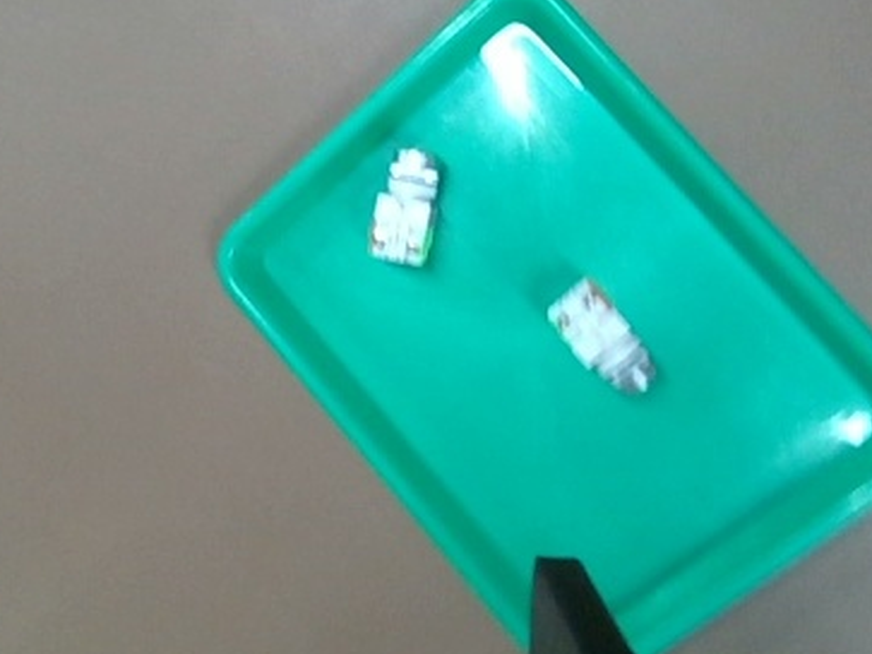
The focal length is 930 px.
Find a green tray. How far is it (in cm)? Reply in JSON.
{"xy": [781, 421], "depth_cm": 50.8}
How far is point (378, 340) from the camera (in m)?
0.563
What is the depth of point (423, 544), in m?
0.565
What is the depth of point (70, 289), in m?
0.614
